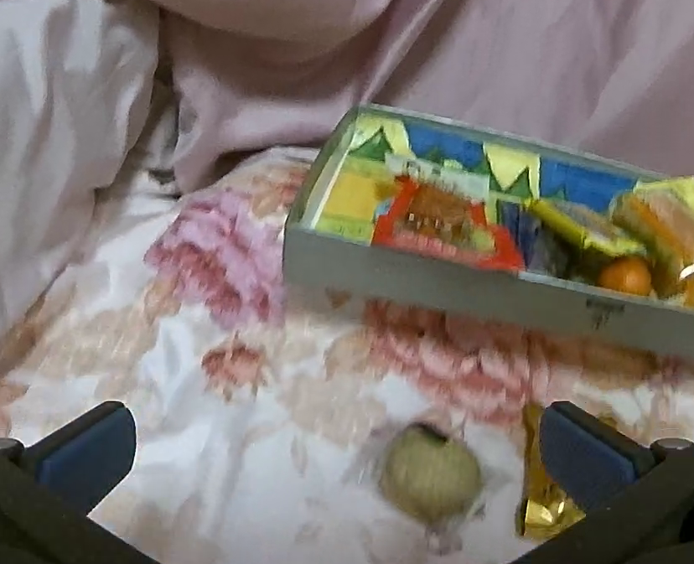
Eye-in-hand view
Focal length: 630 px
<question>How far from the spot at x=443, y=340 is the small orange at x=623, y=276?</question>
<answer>12.0 centimeters</answer>
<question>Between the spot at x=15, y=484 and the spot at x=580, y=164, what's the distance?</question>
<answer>53.9 centimeters</answer>
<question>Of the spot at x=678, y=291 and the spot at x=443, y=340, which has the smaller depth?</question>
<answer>the spot at x=678, y=291</answer>
